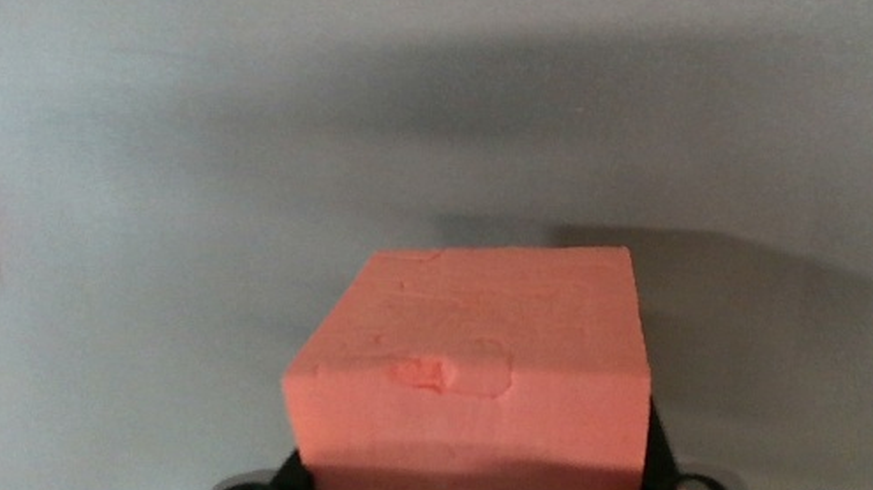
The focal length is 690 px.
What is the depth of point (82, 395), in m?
0.382
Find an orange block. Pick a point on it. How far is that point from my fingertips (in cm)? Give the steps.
Where the fingertips would meet: pixel (492, 425), depth ~ 16.4 cm
Orange block: pixel (468, 399), depth ~ 11.7 cm
Forward = object depth - fingertip depth = 11.7 - 16.4 = -4.7 cm
Right of the fingertips ~ -0.1 cm
Down from the fingertips ~ -2.2 cm
Total distance = sqrt(forward**2 + right**2 + down**2) = sqrt((-4.7)**2 + (-0.1)**2 + (-2.2)**2) = 5.2 cm
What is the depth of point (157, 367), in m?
0.343
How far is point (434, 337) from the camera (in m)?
0.125
